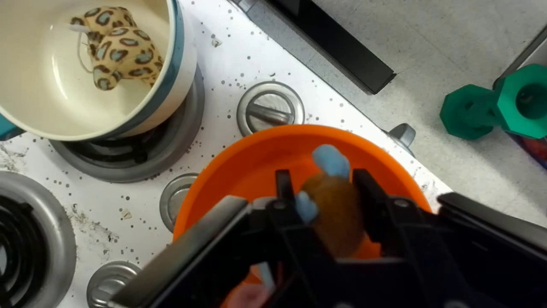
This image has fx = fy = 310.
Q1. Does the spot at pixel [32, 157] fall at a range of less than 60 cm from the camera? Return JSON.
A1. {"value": true}

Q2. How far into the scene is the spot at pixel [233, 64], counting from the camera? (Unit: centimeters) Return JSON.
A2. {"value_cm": 25.0}

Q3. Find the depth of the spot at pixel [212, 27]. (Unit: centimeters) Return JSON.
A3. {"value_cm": 24.9}

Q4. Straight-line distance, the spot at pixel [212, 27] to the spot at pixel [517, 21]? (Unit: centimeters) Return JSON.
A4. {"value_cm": 87.0}

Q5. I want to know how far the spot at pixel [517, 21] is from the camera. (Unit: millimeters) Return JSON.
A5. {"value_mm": 776}

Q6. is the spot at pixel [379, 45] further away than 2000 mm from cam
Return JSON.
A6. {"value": false}

